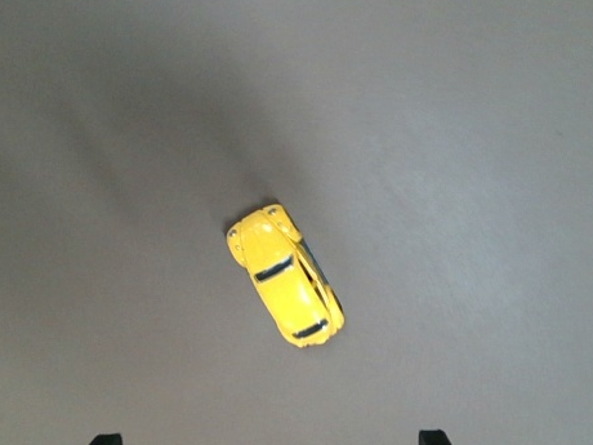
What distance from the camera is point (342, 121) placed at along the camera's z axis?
1.123ft

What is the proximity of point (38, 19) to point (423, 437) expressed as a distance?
0.35m

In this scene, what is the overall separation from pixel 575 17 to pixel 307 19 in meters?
0.17

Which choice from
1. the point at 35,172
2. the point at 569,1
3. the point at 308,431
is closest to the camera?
the point at 569,1

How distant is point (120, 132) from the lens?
0.35 metres

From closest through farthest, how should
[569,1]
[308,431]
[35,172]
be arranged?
[569,1] < [35,172] < [308,431]

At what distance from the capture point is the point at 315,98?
1.117 ft

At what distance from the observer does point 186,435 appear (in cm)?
38.9

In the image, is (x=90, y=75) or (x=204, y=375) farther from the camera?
(x=204, y=375)

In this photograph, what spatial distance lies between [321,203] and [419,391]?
0.16 meters

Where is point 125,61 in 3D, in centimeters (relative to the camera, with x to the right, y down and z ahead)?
(-11.4, -10.8, 34.3)

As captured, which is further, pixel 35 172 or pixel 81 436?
pixel 81 436

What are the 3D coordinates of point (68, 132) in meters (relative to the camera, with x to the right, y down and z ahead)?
(-0.158, -0.062, 0.353)

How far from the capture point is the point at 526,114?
0.33m

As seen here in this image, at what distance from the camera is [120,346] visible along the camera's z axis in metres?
0.38

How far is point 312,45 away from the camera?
1.097ft

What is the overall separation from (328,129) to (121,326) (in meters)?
0.21

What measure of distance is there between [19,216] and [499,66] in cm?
34.9

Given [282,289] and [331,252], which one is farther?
[331,252]

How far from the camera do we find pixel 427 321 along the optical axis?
363 millimetres

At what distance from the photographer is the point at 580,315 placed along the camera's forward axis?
1.159 feet

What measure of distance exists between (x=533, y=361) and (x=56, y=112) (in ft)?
1.27

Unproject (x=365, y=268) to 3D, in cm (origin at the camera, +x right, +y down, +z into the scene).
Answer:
(5.0, 3.4, 35.9)
